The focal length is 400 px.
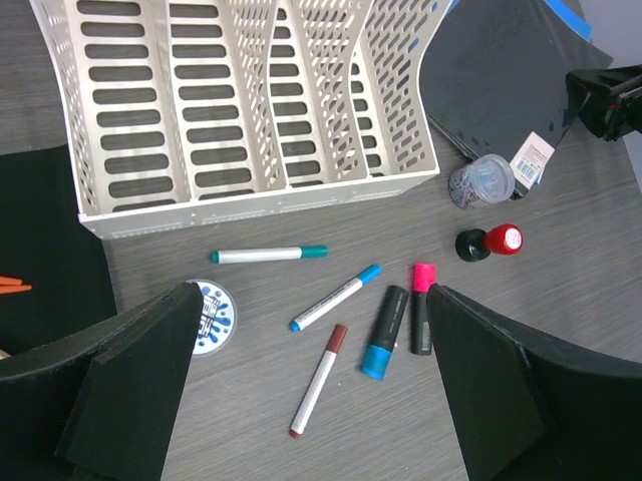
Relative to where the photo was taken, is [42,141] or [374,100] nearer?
[42,141]

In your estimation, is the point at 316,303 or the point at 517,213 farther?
the point at 517,213

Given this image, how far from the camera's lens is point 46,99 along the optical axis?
36.7 cm

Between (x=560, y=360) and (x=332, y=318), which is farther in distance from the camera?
(x=332, y=318)

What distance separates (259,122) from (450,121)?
0.258 meters

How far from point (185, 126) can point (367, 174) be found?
0.195 metres

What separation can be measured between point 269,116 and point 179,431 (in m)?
0.303

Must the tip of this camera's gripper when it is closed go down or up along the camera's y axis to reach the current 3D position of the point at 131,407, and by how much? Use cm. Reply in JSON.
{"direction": "down", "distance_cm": 2.2}

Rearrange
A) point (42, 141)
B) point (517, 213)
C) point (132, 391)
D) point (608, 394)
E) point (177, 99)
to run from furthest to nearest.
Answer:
point (517, 213)
point (177, 99)
point (42, 141)
point (132, 391)
point (608, 394)

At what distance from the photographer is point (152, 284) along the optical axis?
37.5cm

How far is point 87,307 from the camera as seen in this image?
34.3cm

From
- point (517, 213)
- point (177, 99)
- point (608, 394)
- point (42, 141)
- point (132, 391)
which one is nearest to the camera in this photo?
point (608, 394)

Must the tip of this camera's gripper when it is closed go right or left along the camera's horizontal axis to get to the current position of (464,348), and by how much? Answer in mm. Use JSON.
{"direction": "right", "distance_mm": 44}

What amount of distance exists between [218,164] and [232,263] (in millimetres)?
104

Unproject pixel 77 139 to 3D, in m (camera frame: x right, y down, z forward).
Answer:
(-0.201, -0.085, 0.320)

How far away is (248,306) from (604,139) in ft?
1.838

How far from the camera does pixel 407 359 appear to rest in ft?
1.493

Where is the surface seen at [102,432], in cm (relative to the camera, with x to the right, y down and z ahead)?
(-4.6, 4.0, 8.2)

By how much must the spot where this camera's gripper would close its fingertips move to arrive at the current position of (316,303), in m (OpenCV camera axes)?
(-0.003, 0.047, 0.276)

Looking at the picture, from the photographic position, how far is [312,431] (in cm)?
40.6

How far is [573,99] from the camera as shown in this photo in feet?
1.854

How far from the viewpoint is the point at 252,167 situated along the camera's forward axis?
42.2cm

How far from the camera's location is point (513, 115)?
1.748 ft

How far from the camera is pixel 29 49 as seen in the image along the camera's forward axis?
36.8cm

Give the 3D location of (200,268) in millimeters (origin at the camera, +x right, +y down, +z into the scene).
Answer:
(-122, 25, 392)

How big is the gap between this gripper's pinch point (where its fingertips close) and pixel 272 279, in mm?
271

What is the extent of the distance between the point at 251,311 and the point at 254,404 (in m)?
0.092
